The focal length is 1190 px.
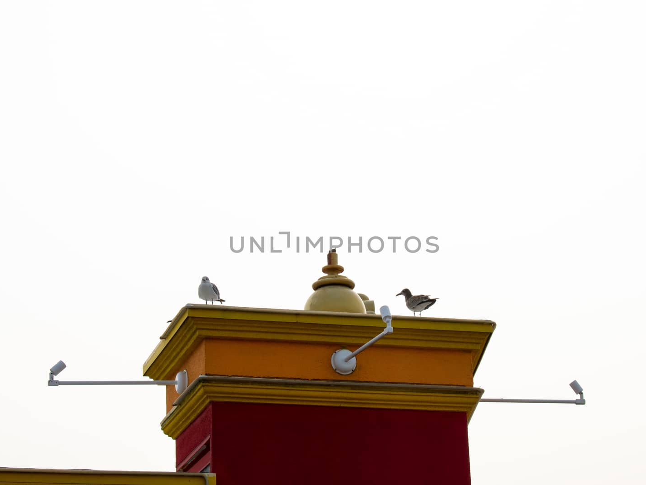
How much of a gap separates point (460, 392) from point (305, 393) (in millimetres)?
1663

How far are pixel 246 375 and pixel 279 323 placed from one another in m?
0.62

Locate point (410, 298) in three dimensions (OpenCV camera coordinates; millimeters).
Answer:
(1233, 793, 16803)

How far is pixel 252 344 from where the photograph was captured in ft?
39.9

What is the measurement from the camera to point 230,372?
12.0 metres

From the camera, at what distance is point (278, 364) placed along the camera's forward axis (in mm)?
12137

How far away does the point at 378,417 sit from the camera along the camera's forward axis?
1228 centimetres

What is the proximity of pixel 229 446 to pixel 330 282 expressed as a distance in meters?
2.53

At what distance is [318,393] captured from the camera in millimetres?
12079

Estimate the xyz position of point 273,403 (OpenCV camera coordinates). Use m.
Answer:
(-0.49, 1.61, 11.97)

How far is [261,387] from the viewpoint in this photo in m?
11.9

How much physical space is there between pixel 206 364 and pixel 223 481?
1191 mm

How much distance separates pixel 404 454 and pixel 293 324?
1.74 metres

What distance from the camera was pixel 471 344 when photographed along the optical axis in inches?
500

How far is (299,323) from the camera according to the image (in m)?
12.2

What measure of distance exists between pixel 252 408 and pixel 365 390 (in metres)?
1.19

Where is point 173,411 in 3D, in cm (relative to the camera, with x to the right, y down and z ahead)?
(-159, 179, 1272)

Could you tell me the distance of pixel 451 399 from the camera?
12458 mm
